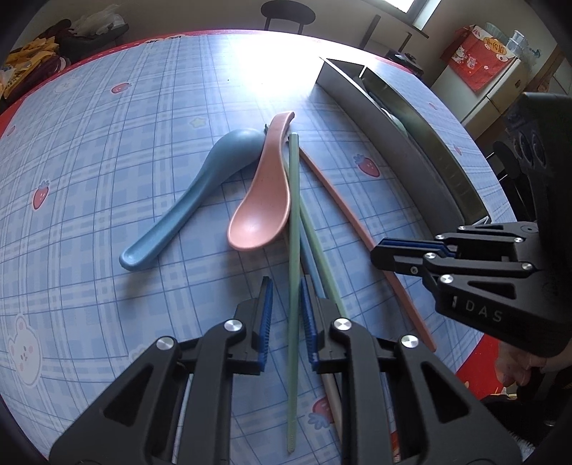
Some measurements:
Guess how far the spot at (164,69) is from the lens. Report lengths in inches. Tell me briefly.
Roughly 7.9 in from the viewpoint.
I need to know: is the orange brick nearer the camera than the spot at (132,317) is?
There isn't an orange brick in this view.
Is distance camera to the pink spoon smaller than 4.4 in?
No
Would the blue spoon be more than 9 in from the camera in this shot?
No
